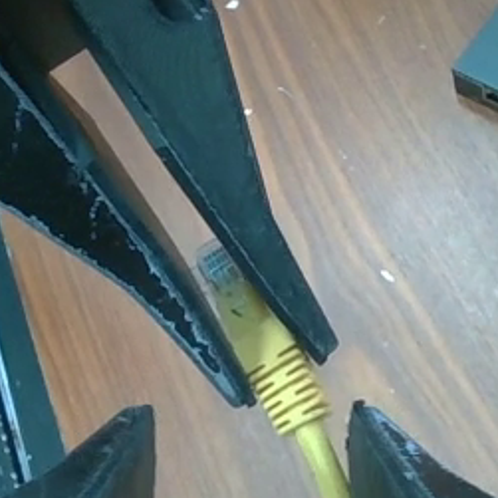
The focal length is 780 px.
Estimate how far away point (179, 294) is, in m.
0.136
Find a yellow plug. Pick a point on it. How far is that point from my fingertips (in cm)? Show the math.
Where the fingertips would meet: pixel (248, 415), depth ≈ 14.9 cm
Yellow plug: pixel (282, 377), depth ≈ 15.2 cm
Ahead = object depth - fingertip depth = 15.2 - 14.9 = 0.3 cm
Right of the fingertips ≈ 0.7 cm
Down from the fingertips ≈ -0.7 cm
Distance = sqrt(ahead^2 + right^2 + down^2) = sqrt(0.3^2 + 0.7^2 + (-0.7)^2) = 1.0 cm
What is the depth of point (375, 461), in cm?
11.2
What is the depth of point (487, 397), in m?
0.417
